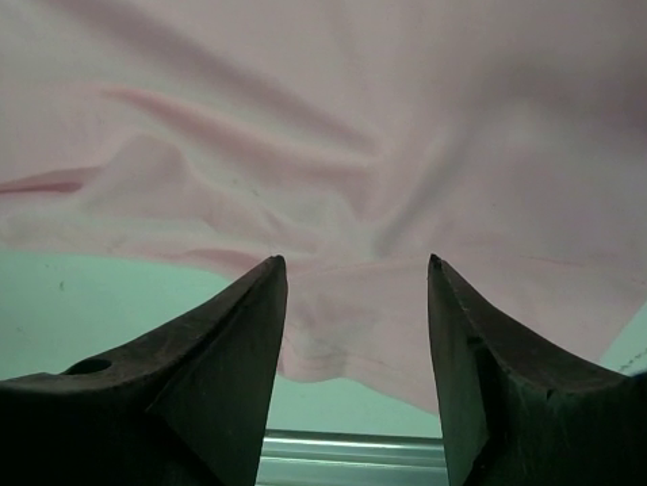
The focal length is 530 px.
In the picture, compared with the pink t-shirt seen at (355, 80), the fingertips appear lower.
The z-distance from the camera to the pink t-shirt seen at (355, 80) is 21.7 cm.
